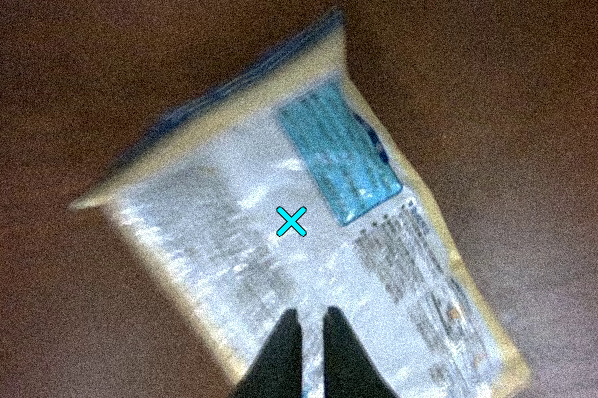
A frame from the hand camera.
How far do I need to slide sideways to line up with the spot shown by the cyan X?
11 millimeters left or so.
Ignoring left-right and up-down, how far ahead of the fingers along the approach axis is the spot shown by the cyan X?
80 millimeters.
